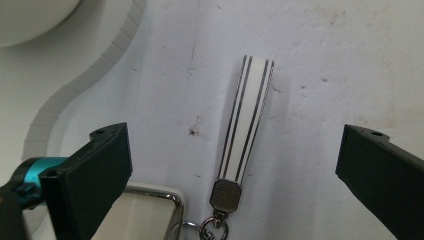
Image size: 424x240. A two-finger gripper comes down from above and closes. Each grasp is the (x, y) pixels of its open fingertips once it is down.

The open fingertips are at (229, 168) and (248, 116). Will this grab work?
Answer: No

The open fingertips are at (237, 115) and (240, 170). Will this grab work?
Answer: No

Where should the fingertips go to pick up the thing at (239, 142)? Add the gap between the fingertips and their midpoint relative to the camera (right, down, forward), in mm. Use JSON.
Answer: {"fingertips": [[208, 126], [273, 142]], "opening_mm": 39, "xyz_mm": [18, 9, 129]}

